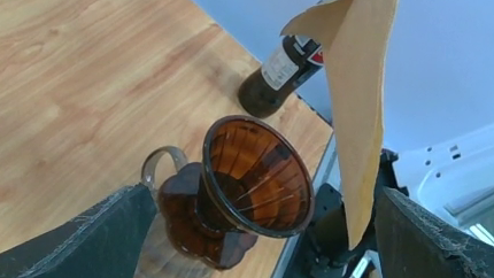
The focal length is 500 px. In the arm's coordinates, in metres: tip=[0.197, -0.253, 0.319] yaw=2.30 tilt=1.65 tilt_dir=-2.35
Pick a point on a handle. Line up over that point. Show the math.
Handle: at (179, 160)
Where the gripper would land: below the image
Error right in the image ≈ 0.061 m
Error up in the image ≈ 0.217 m
Image right, in the arm's axes = (cos(yaw), sin(yaw)) = (cos(2.30), sin(2.30)) = (-0.666, 0.746)
Image up, in the arm's axes = (-sin(yaw), cos(yaw)) = (-0.746, -0.666)
Move = error right · image right + error up · image up = 0.061 · (-0.666, 0.746) + 0.217 · (-0.746, -0.666) = (-0.203, -0.099) m
Target = tip + move = (0.197, -0.253) + (-0.203, -0.099) = (-0.006, -0.352) m
Distance to move = √((-0.203)² + (-0.099)²) = 0.226 m
Already lined up (within 0.02 m)? 0.226 ≥ 0.02, so no
